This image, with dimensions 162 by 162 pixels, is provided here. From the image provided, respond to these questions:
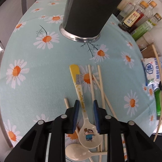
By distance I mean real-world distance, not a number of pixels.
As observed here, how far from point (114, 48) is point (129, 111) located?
0.573 feet

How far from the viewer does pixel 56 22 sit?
0.174 meters

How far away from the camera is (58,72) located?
0.446 ft

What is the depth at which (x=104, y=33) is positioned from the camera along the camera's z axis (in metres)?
0.206

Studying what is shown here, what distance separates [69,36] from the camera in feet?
0.526

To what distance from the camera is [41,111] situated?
0.360 ft

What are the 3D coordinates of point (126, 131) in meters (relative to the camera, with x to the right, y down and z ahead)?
(0.045, 0.051, 0.055)

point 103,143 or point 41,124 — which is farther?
point 103,143

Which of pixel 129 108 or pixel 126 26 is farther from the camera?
pixel 126 26

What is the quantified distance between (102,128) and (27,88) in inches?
5.18

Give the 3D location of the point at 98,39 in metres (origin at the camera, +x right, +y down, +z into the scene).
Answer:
(0.046, -0.116, 0.187)

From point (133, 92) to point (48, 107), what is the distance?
20.1 cm

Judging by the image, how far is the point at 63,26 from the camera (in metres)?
0.151

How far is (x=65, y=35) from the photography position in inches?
6.32

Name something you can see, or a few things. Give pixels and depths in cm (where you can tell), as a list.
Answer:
- plain cream spoon [79, 154]
- black cup [86, 18]: 11.4 cm
- cartoon-print spoon [85, 119]: 11.9 cm

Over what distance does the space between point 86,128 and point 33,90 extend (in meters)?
0.113

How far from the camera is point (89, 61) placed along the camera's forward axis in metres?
0.158

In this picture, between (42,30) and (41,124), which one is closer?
(41,124)
